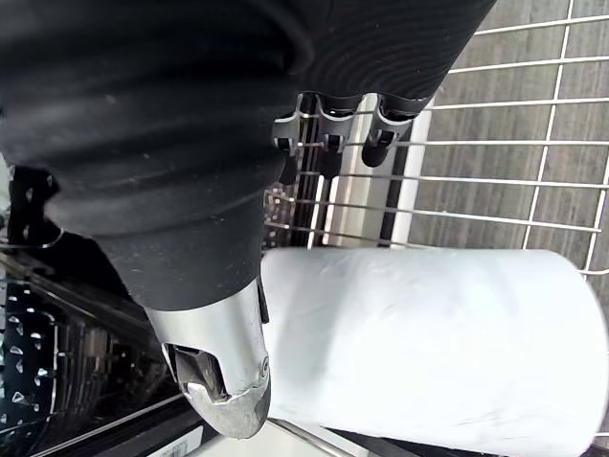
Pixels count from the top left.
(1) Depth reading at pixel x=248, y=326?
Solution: ~70 mm
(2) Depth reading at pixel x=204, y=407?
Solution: ~75 mm
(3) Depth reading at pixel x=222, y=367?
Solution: ~70 mm
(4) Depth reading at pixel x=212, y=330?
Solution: ~61 mm
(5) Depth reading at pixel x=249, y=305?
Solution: ~66 mm
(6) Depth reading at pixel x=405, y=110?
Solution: ~133 mm
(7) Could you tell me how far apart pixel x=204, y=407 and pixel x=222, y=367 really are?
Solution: ~16 mm
